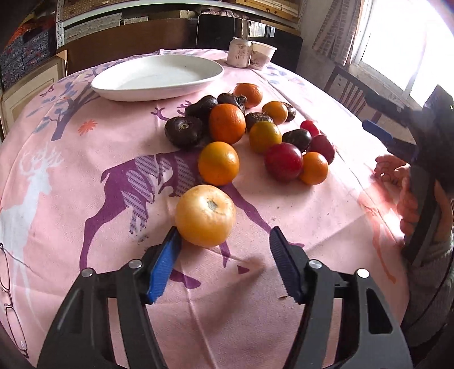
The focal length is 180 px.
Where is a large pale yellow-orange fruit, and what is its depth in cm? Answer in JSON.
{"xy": [205, 213], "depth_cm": 10.0}
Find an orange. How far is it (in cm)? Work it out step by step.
Position in the image: (218, 160)
Edge pixels: (198, 163), (239, 163)
Apparent size = 239 − 198 = 41 px
Actual size ≈ 3.4 cm
Distance = focal length × actual size ÷ apparent size = 180 × 3.4 ÷ 41 = 14.9 cm
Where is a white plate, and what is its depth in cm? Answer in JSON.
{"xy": [155, 77], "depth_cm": 29.5}
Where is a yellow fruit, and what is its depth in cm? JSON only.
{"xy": [265, 135], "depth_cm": 17.4}
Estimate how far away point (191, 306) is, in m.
0.094
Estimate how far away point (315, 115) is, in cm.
29.7
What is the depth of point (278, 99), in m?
0.309
